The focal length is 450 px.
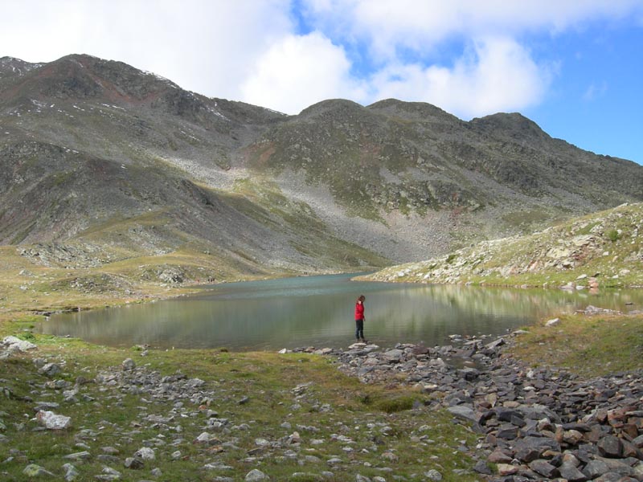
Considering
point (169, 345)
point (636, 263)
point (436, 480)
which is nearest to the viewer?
point (436, 480)

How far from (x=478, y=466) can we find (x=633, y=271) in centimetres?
5294

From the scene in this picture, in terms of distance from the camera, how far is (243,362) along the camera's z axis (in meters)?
26.1

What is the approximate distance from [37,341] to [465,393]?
27.7m

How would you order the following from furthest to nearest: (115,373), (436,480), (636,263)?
(636,263)
(115,373)
(436,480)

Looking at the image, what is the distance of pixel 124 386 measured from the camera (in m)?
19.4

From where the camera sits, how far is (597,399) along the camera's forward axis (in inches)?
650

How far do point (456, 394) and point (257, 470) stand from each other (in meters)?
11.3

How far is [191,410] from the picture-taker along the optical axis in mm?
16312

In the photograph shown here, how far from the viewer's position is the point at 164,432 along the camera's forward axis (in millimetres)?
13453

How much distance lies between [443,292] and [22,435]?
6570 cm

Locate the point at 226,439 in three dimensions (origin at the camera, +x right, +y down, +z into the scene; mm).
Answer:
(-2790, 5804, 13273)

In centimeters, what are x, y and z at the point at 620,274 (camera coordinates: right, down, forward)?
(3589, 400, 5431)

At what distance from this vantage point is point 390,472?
37.1 ft

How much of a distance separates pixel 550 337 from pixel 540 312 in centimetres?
1565

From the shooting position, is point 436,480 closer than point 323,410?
Yes

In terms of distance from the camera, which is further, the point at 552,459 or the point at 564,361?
the point at 564,361

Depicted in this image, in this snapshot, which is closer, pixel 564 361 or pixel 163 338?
pixel 564 361

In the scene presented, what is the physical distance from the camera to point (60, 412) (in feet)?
47.1

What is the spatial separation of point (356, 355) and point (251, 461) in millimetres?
19158

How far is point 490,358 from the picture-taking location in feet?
88.0

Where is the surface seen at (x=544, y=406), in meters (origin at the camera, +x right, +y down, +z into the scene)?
(8.28, 6.13, 16.83)

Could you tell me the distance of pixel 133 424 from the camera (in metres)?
14.0
